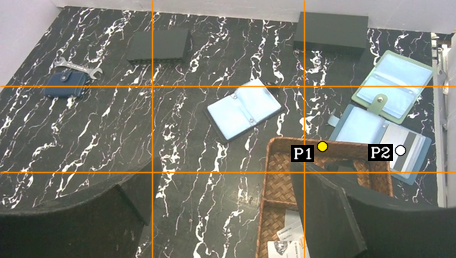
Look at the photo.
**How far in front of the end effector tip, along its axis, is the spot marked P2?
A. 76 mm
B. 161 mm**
B

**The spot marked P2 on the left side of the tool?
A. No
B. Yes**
A

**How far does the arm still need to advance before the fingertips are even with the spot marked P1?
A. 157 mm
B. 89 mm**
A

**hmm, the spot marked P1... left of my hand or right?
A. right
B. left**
A

